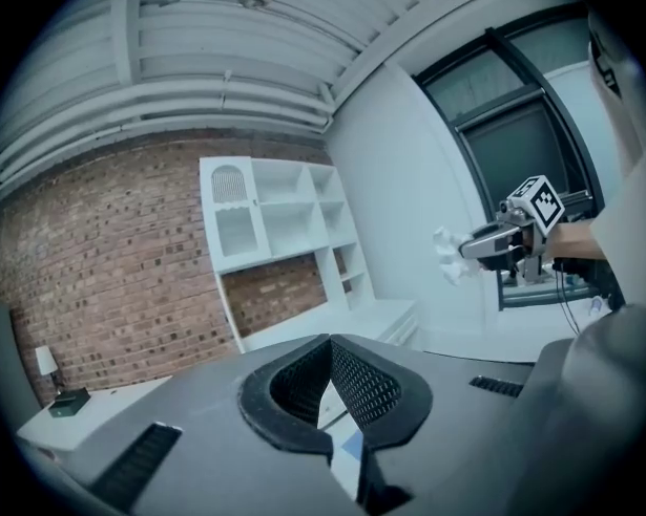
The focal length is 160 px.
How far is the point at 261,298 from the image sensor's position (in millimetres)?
1061

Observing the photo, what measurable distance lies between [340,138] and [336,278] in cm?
146.3

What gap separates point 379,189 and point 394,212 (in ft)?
0.81

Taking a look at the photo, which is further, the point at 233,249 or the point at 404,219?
the point at 404,219

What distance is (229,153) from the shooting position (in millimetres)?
1049

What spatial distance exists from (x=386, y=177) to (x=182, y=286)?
1684 mm

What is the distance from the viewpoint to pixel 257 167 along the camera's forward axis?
941 millimetres

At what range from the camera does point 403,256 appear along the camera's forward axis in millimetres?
1216

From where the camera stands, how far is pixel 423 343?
1.17 meters

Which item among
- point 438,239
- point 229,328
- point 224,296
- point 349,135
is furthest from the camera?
point 349,135

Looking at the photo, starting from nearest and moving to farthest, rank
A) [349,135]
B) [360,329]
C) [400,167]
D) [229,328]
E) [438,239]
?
1. [438,239]
2. [360,329]
3. [229,328]
4. [400,167]
5. [349,135]

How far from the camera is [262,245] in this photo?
0.81m

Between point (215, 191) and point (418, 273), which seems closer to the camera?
point (215, 191)

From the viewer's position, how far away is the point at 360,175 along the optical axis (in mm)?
1375

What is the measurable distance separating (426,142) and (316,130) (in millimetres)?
1095

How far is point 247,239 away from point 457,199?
4.280ft

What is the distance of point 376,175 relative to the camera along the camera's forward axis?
124.6 centimetres

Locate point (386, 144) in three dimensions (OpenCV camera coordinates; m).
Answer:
(0.519, -0.945, 1.091)

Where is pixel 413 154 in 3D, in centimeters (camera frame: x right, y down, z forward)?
(66.7, -76.6, 95.2)

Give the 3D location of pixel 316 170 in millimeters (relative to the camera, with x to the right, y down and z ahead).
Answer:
(-51, -697, 1162)

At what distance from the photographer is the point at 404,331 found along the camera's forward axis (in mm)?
827

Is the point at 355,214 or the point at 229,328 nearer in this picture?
the point at 229,328

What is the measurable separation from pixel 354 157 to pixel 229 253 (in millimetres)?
1393
